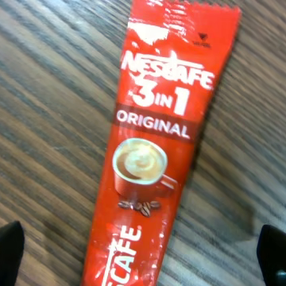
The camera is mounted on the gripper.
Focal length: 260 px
The sachet at pixel (x=151, y=159) within 5 cm of the fingers' ends? Return a boolean.
true
